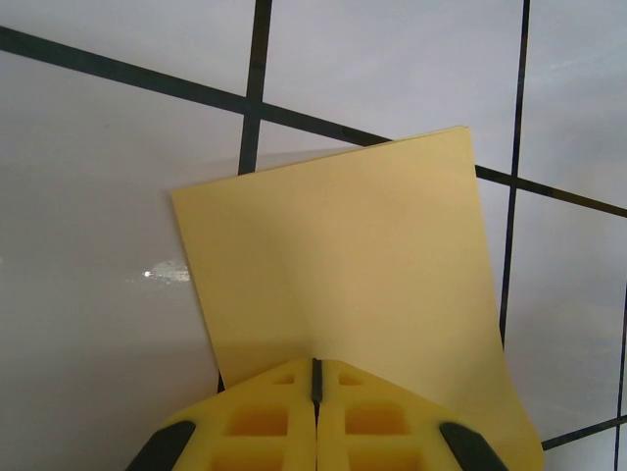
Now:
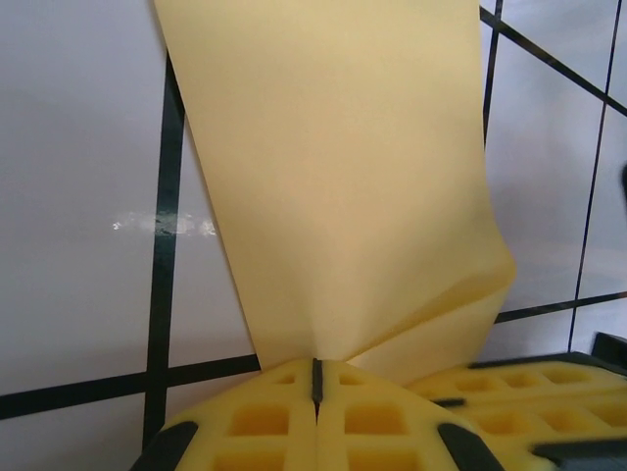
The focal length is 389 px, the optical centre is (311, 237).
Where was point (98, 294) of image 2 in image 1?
out of view
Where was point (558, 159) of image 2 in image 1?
[586, 284]
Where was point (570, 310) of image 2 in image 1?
[612, 429]
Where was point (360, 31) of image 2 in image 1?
[387, 225]
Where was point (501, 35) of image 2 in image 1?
[518, 190]
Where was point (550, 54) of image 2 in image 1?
[570, 192]
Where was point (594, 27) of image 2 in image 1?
[614, 157]
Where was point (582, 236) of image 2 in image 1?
[619, 352]
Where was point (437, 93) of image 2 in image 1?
[459, 257]
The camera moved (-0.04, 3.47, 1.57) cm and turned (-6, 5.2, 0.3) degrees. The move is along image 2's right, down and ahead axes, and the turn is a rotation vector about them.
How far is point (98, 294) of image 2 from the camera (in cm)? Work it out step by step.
Match in image 1: out of view, so can't triangulate
Estimated depth ≈ 6.6 cm
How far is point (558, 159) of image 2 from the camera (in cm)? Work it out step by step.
Match in image 1: (586, 284)
Lens distortion: small
With the camera's turn undone = (586, 284) rotated by (6, -5.2, -0.3) degrees = (535, 240)
Disparity in y = 240 - 159 = 81 px
Pixels from centre = 240 - 237 = 3 px
Depth = (focal length × move down - pixels from centre × move ahead) / disparity = (389 × 3.47 - 3 × 1.57) / 81 = (1349.83 - 4.71) / 81 = 1345.12 / 81 = 16.6 cm
